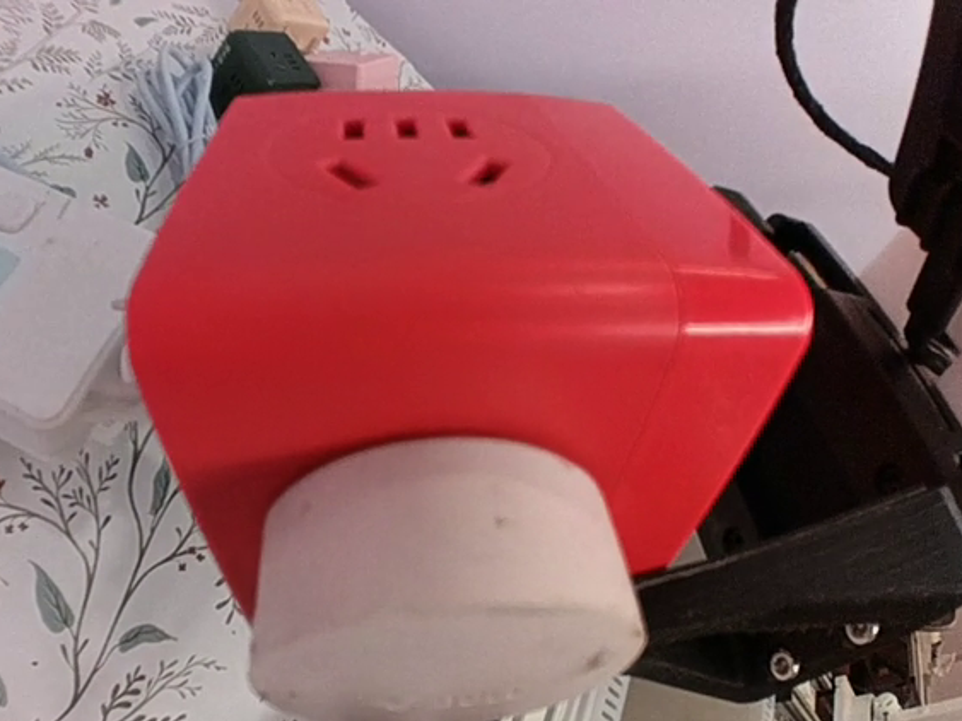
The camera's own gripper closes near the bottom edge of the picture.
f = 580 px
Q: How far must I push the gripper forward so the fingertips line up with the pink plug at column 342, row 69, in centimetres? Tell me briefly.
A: About 36 centimeters.
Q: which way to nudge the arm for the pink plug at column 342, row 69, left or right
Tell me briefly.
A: Pretty sure it's left.
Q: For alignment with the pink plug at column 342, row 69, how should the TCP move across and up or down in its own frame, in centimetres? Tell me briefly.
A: Move 6 centimeters left and 15 centimeters up.
